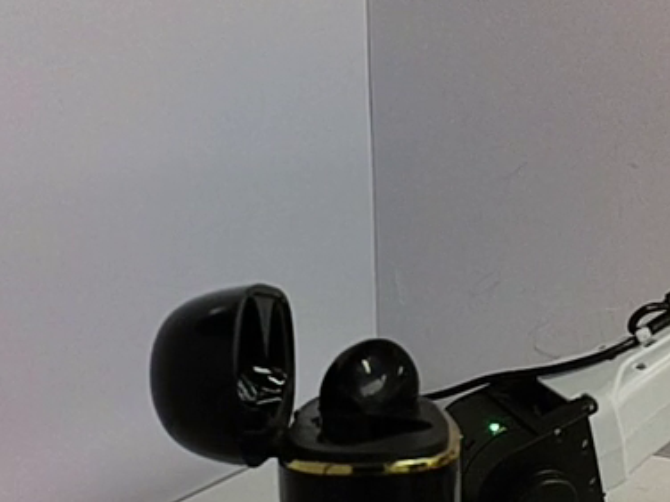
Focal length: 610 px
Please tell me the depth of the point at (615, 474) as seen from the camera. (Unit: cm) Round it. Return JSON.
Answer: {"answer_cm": 25}
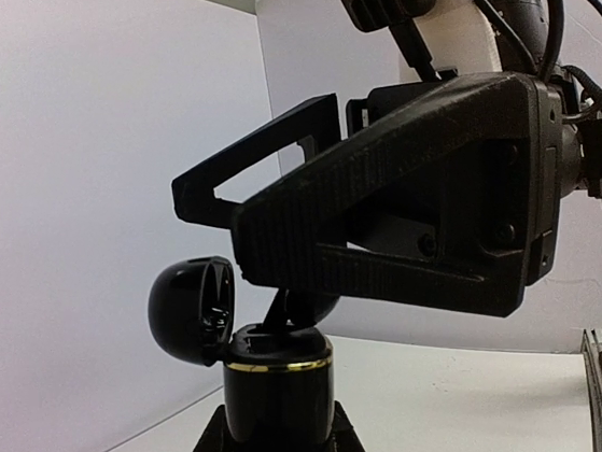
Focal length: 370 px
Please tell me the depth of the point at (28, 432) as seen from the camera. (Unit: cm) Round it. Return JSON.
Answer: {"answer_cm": 41}
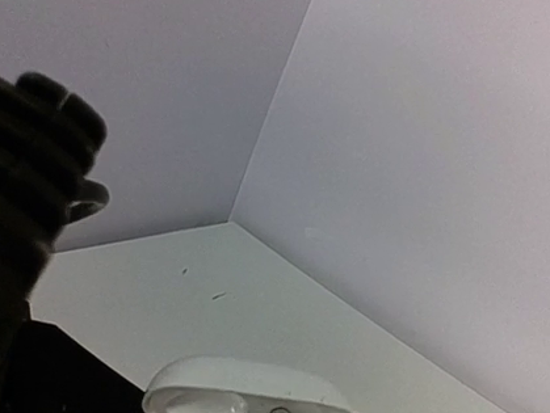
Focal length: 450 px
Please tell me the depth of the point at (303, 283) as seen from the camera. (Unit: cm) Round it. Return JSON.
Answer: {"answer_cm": 70}
